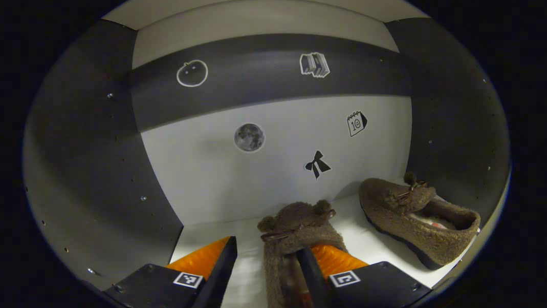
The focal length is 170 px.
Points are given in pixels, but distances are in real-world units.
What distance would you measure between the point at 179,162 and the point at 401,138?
41.4cm

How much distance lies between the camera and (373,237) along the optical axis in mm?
180

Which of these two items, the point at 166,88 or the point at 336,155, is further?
the point at 336,155

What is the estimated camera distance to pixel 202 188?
9.10 inches

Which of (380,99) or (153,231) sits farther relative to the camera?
(380,99)

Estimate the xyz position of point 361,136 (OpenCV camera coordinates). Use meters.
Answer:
(0.149, -0.035, 0.247)

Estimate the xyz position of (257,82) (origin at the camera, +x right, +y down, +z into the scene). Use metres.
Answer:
(-0.020, -0.107, 0.196)

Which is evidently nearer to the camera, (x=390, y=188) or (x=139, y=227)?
(x=139, y=227)

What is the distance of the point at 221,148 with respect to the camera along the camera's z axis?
0.711 feet

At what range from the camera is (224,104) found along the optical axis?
0.198 metres

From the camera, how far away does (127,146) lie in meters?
0.150

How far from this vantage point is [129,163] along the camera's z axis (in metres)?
0.152

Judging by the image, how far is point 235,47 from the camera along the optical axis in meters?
0.173

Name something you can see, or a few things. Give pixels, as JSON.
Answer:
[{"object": "white shelf", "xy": [240, 292]}, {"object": "grey-walled shoe cabinet", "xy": [92, 154]}]

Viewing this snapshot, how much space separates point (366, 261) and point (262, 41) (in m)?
0.360

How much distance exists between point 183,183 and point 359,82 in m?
0.335

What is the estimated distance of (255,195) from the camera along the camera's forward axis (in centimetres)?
24.8

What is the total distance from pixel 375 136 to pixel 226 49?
0.284 metres
